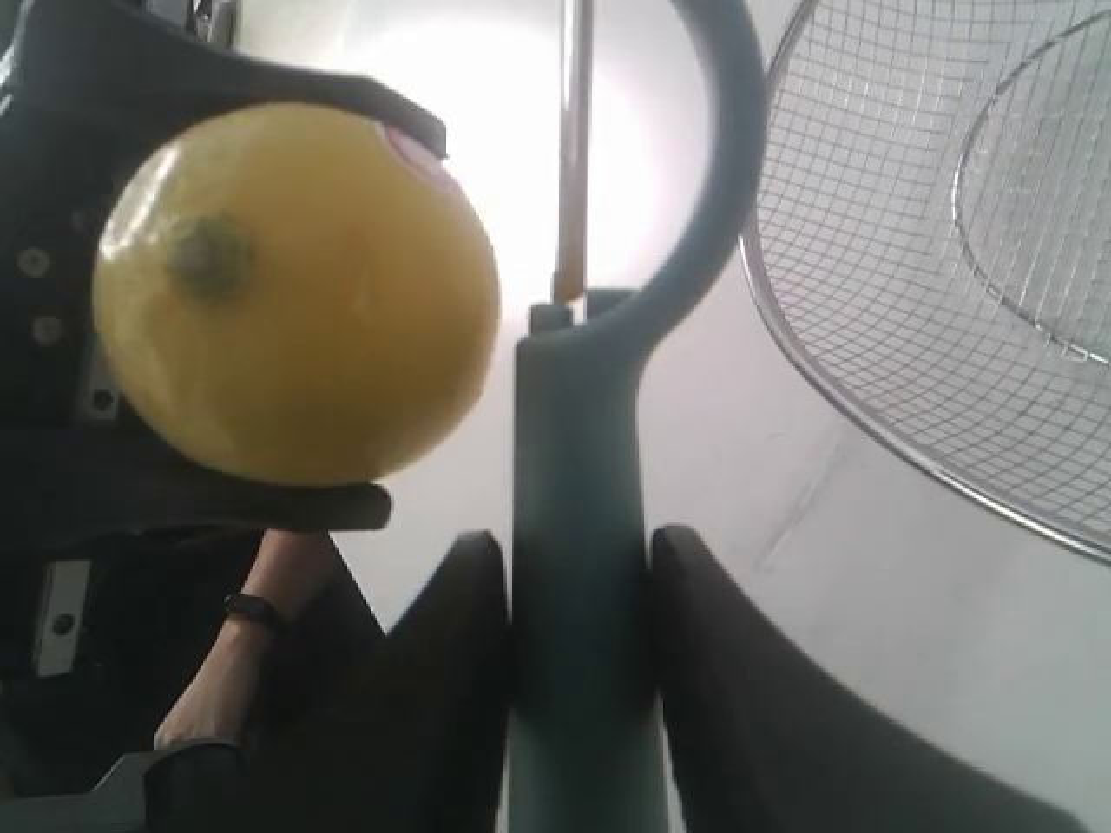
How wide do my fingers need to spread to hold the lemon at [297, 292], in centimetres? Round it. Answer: 5 cm
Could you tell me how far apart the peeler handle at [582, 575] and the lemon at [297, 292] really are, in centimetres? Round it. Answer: 5 cm
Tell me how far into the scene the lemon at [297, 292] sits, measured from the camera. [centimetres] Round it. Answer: 10 cm
